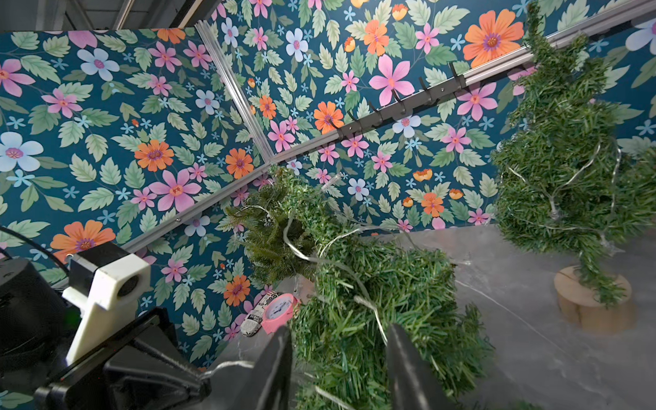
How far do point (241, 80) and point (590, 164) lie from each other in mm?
1040

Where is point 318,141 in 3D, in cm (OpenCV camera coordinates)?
(-3.1, -21.9, 92.8)

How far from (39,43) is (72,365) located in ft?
2.68

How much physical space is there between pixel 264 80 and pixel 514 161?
85.7 centimetres

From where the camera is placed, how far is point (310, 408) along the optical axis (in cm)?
23.8

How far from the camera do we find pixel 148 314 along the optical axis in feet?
0.90

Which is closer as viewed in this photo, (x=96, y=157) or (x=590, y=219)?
(x=590, y=219)

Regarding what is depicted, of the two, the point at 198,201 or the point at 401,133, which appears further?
the point at 198,201

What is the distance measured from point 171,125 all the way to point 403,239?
2.824 feet

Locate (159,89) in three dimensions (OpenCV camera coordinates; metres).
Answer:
(-0.546, -0.352, 0.824)

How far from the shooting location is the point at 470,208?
78.2 centimetres

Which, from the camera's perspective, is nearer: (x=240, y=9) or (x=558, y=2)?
(x=558, y=2)

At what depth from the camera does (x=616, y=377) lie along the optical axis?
0.36 m

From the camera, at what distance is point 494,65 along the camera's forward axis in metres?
0.56

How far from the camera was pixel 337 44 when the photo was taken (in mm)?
743

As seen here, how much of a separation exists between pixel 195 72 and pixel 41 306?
2.933 feet

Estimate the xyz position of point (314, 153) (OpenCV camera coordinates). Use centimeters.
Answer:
(-5.1, -18.9, 99.4)

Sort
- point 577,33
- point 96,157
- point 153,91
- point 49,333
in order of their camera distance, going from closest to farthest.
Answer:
point 49,333, point 577,33, point 96,157, point 153,91

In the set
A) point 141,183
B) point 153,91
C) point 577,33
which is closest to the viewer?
point 577,33

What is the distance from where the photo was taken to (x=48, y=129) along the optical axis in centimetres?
62.7

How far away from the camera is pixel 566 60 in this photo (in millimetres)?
279

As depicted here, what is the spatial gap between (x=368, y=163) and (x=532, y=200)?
1.886ft

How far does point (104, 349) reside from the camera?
0.752ft
